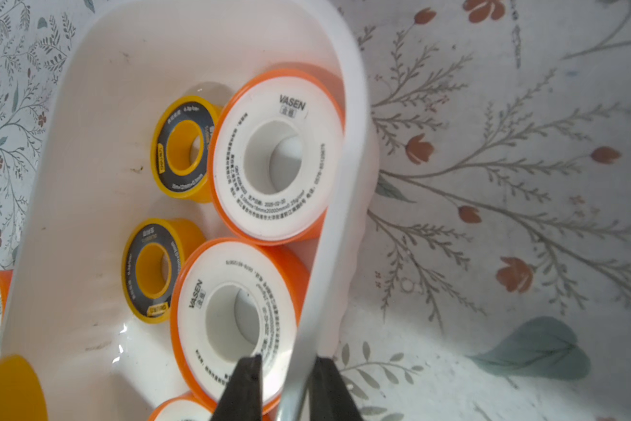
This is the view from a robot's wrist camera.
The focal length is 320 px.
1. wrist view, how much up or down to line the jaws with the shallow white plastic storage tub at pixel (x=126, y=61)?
2.8in up
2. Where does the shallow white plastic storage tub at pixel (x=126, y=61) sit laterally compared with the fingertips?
3.3in to the left
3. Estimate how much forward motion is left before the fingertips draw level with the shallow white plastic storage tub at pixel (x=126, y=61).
4.6in
